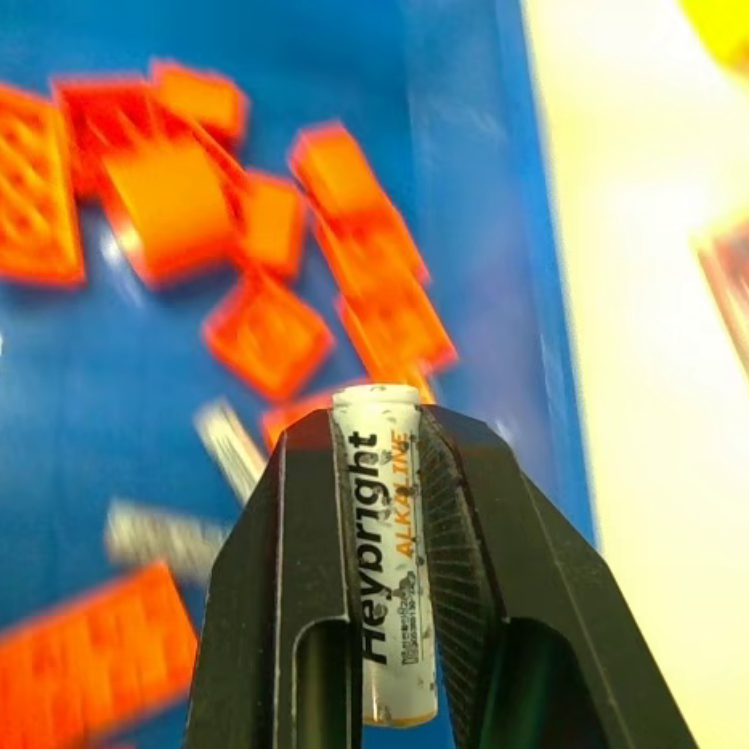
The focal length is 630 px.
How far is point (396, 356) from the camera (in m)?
0.208
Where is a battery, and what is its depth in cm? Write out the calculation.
Location: (376, 417)
Edges: (374, 386), (395, 725)
Apparent size = √((395 - 374)² + (725 - 386)²) = 340 px
Actual size ≈ 4.7 cm
Depth = focal length × actual size / apparent size = 630 × 4.7 / 340 = 8.7 cm
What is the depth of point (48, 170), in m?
0.188
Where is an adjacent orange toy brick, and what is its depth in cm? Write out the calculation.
Location: (101, 661)
Edges: (48, 615), (100, 732)
Apparent size = √((100 - 48)² + (732 - 615)²) = 128 px
Actual size ≈ 3.1 cm
Depth = focal length × actual size / apparent size = 630 × 3.1 / 128 = 15.3 cm
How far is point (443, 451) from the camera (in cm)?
8.2
